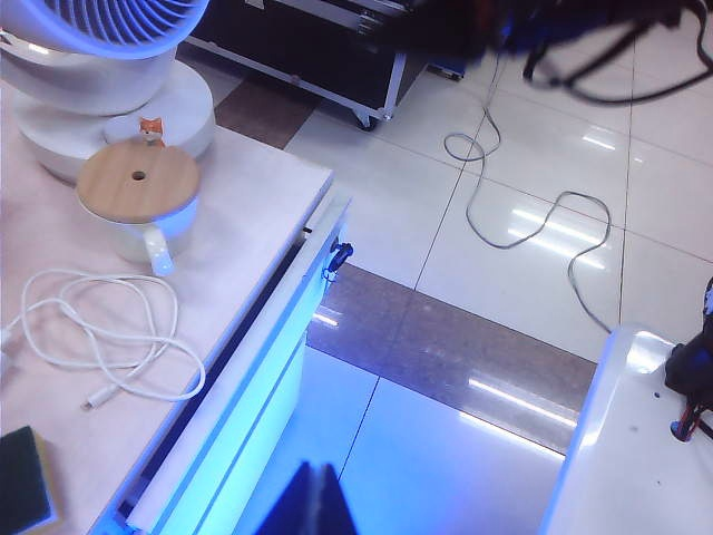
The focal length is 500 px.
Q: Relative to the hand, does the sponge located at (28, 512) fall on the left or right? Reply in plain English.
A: The sponge located at (28, 512) lies to the gripper's left.
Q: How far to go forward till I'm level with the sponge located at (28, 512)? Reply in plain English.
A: The gripper's remaining advance to be level with the sponge located at (28, 512) is 14.8 centimetres.
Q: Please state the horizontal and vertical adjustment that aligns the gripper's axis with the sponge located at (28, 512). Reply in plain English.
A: The in-plane displacement from the gripper axis to the sponge located at (28, 512) amounts to 21.7 centimetres left and 22.5 centimetres down.
